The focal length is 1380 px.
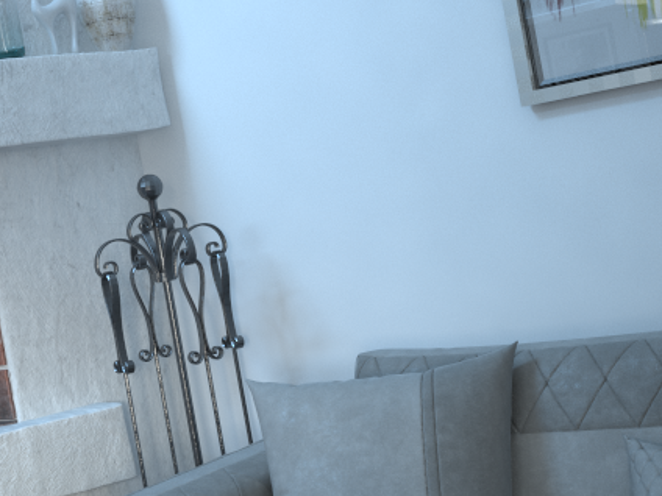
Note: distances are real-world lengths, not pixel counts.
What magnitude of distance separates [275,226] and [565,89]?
3.04 ft

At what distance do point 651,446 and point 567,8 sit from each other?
3.76 feet

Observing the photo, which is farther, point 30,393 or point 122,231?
point 122,231

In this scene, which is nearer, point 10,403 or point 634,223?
point 634,223

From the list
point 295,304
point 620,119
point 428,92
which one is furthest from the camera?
point 295,304

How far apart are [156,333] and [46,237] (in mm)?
458

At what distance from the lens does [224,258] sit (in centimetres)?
362

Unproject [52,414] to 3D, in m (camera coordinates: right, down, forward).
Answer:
(-0.74, 0.44, 3.66)

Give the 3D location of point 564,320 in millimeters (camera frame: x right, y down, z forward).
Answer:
(545, 169, 3322)

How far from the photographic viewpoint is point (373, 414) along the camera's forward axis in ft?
8.50

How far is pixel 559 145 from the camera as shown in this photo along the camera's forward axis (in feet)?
10.7

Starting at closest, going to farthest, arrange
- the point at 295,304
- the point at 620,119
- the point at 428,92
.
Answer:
the point at 620,119 → the point at 428,92 → the point at 295,304

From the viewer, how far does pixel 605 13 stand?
3129 mm

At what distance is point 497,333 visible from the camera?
3422mm

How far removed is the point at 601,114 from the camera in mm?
3201

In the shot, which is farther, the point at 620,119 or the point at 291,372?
the point at 291,372

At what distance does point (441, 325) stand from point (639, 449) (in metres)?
1.10

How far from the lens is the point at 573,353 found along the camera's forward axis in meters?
2.65

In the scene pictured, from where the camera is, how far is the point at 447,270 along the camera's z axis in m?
3.47

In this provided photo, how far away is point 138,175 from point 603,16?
146cm

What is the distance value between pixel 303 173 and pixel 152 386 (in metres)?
0.76

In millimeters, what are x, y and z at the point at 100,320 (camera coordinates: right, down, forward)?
(-635, 201, 3790)

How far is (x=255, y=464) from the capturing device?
2.78 meters
